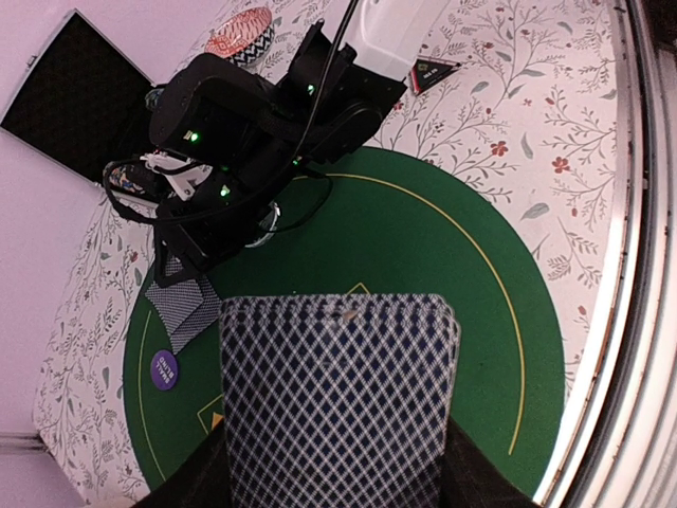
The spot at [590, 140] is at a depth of 28.4 cm.
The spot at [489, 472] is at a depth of 6.1 cm.
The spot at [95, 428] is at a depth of 38.9 cm.
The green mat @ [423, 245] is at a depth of 31.3 cm.
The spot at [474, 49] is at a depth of 36.4 cm.
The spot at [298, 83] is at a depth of 24.4 cm.
